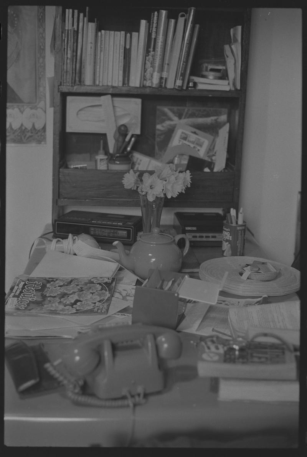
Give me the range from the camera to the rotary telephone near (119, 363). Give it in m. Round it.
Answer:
around 1.4 meters
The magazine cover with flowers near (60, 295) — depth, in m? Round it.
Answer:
around 1.8 meters
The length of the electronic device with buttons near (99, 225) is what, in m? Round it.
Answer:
around 0.3 meters
